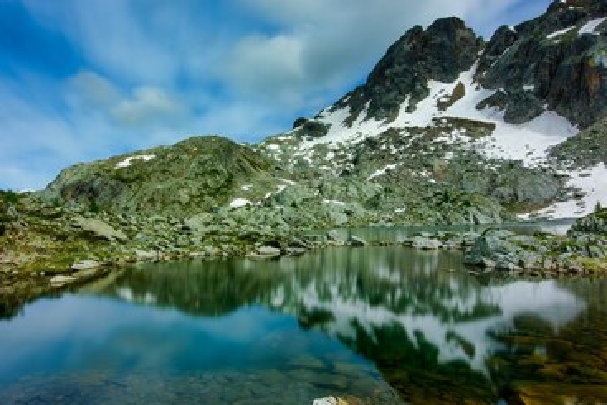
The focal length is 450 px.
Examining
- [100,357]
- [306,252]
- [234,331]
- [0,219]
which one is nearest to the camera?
[100,357]

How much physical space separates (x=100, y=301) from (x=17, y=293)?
8.28m

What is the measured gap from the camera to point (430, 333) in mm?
26561

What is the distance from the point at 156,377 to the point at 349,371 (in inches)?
338

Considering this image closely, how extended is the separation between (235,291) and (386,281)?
15.7 metres

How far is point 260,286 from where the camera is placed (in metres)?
43.6

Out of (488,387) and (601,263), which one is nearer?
(488,387)

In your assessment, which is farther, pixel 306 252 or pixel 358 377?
pixel 306 252

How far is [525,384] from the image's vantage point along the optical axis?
1806cm

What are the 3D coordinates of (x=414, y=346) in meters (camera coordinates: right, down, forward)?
(5.80, 7.69, 24.01)

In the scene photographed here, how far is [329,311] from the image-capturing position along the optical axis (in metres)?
33.2

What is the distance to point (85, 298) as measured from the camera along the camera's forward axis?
36.2 m

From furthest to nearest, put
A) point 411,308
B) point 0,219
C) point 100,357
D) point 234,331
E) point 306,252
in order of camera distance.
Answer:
point 306,252, point 0,219, point 411,308, point 234,331, point 100,357

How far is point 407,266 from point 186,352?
126 feet

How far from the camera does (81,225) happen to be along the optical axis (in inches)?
2623

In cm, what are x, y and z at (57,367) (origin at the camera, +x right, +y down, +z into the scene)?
(-1156, 778, 2029)

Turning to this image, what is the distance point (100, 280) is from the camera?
45.0m

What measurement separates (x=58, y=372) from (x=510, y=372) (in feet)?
65.2

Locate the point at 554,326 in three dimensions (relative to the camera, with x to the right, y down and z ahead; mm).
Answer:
(14451, 7255, 26661)

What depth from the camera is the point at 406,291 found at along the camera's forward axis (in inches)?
1590

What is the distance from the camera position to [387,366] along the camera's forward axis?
20807 mm

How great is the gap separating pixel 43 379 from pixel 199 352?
23.5 feet

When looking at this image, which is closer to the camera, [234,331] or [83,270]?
[234,331]
